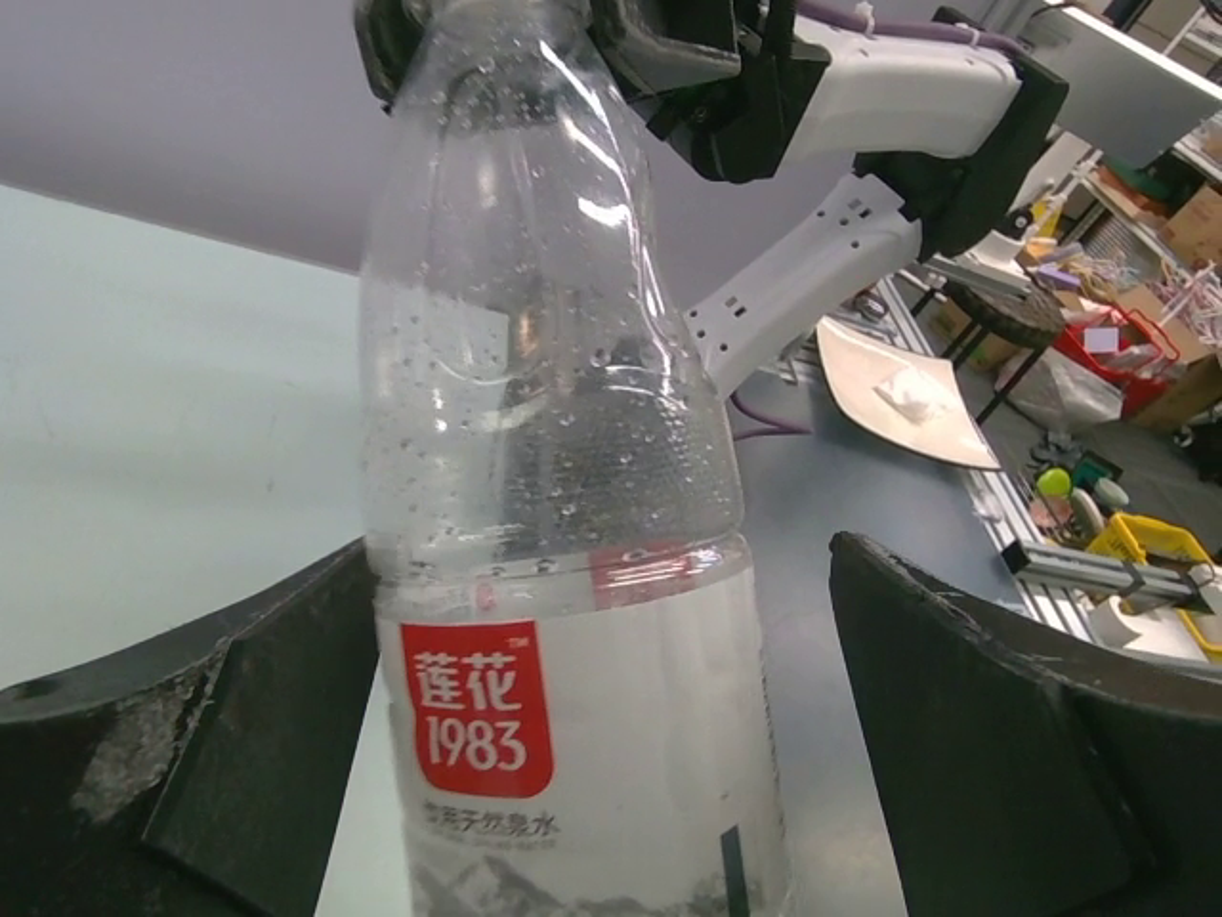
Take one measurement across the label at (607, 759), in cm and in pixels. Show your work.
True size ~ 6.3 cm
Opposite edges: (400, 785), (769, 740)
Size in pixels = sqrt((769 - 400)**2 + (785 - 740)**2) = 372 px
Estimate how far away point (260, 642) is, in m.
0.095
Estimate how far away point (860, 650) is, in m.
0.132
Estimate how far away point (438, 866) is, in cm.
11.1
